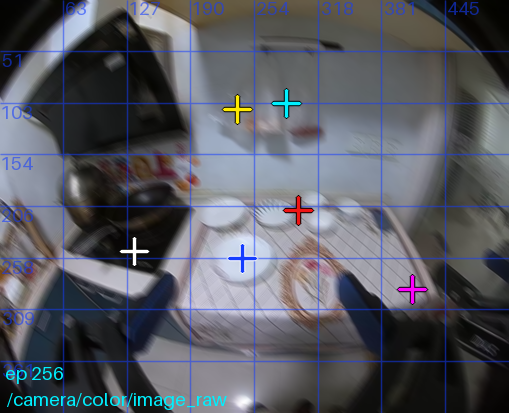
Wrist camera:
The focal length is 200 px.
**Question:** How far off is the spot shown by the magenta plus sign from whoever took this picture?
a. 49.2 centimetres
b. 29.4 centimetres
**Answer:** a. 49.2 centimetres

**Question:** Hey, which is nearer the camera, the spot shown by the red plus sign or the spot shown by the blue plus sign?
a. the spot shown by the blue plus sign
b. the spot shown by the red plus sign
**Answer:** a. the spot shown by the blue plus sign

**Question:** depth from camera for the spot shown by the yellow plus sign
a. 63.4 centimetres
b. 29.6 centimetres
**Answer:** a. 63.4 centimetres

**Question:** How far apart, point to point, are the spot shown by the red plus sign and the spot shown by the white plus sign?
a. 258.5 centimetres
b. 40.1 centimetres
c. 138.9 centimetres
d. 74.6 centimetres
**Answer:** d. 74.6 centimetres

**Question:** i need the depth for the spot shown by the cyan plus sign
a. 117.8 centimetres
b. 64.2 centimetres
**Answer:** b. 64.2 centimetres

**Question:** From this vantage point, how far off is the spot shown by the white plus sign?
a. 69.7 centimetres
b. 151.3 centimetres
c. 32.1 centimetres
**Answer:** a. 69.7 centimetres

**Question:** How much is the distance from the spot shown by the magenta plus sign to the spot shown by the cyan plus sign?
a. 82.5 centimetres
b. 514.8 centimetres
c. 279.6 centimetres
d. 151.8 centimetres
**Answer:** a. 82.5 centimetres

